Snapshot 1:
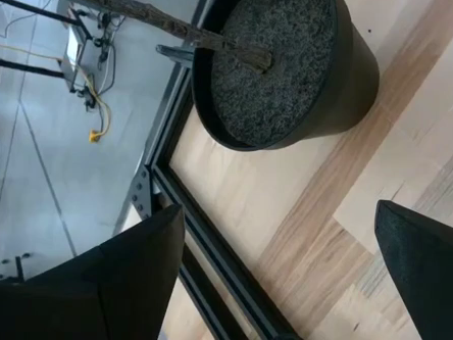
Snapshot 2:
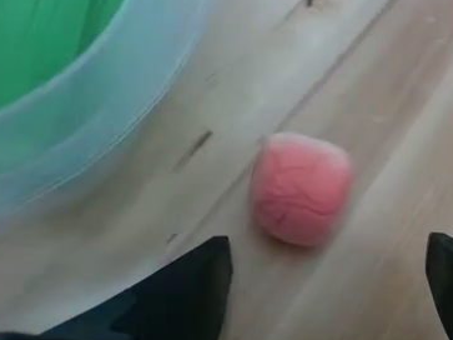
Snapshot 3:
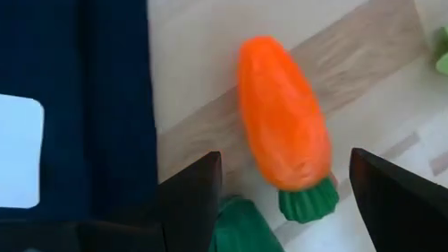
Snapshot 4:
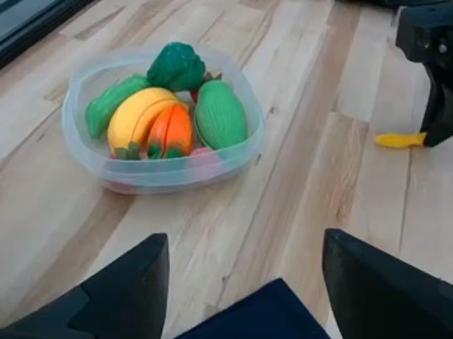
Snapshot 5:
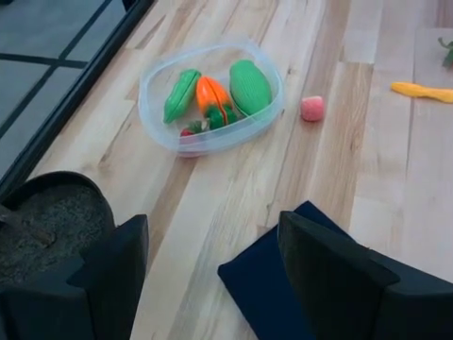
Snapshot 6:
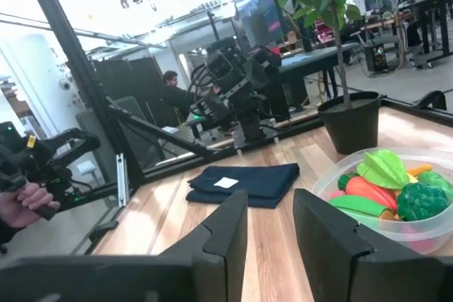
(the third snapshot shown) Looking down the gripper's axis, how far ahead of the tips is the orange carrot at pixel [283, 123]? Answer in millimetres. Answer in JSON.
{"value_mm": 18}
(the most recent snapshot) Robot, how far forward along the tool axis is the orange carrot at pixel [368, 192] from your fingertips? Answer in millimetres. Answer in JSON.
{"value_mm": 210}
